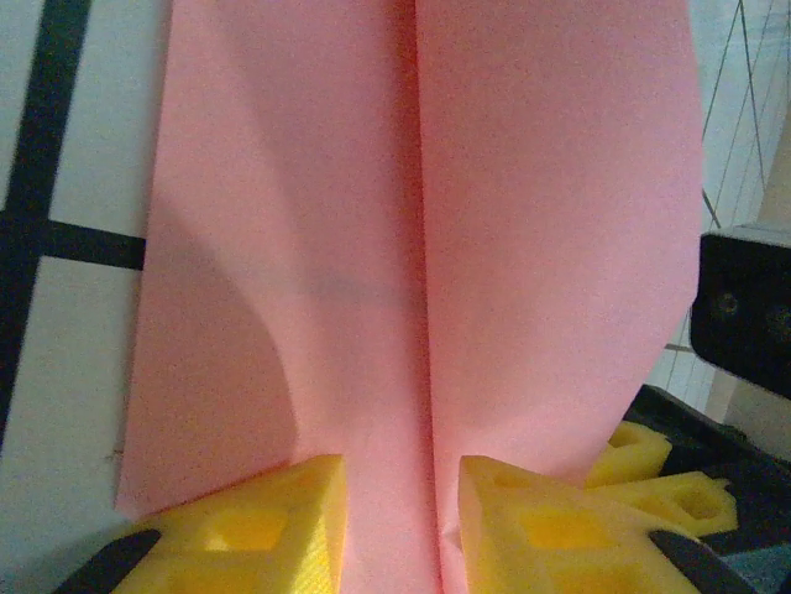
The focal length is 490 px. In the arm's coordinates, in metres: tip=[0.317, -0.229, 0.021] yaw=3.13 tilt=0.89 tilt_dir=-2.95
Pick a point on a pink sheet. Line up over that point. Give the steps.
Pink sheet: at (281, 349)
Spot straight below the gripper: (357, 455)
Error right in the image ~ -0.016 m
Error up in the image ~ 0.029 m
Image right, in the arm's axes = (cos(yaw), sin(yaw)) = (cos(3.13), sin(3.13)) = (-1.000, 0.012)
Image up, in the arm's axes = (-sin(yaw), cos(yaw)) = (-0.012, -1.000)
Move = error right * image right + error up * image up = -0.016 * (-1.000, 0.012) + 0.029 * (-0.012, -1.000) = (0.016, -0.029) m
Goal = tip + move = (0.317, -0.229) + (0.016, -0.029) = (0.333, -0.258) m
Length of the move = sqrt(0.016**2 + (-0.029)**2) = 0.033 m
Already lined up (within 0.02 m)? 0.033 >= 0.02, so no
